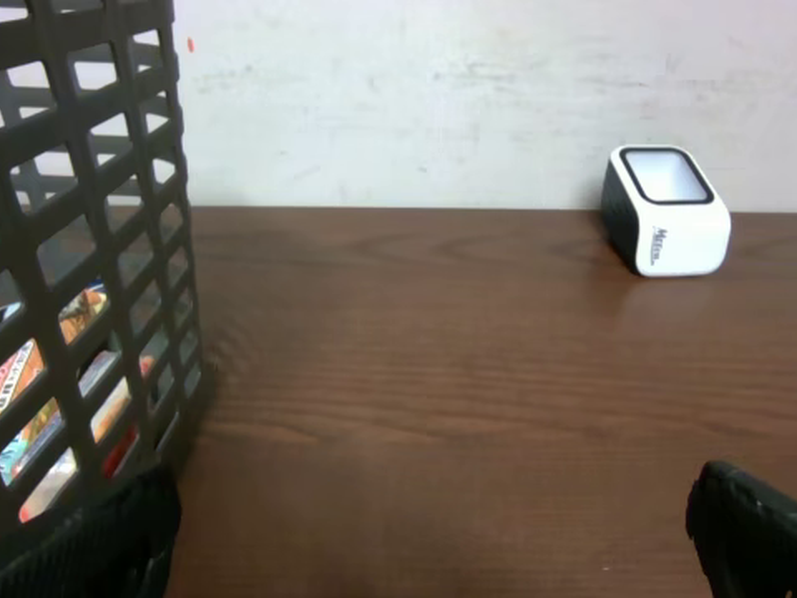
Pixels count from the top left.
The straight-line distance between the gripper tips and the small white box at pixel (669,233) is 0.435 m.
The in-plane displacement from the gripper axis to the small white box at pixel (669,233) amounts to 0.207 m to the right and 0.081 m down.
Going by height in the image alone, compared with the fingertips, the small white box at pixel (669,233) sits higher.
